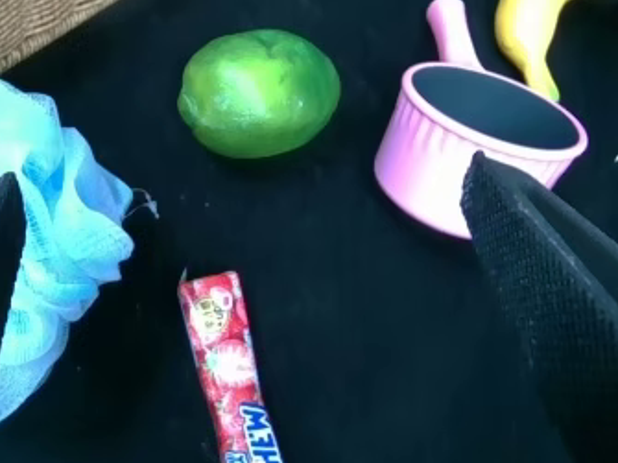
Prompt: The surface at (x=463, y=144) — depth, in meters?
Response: ~0.276 meters

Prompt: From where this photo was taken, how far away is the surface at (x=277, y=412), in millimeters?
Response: ~289 millimeters

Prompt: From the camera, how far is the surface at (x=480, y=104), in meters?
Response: ~0.330 meters

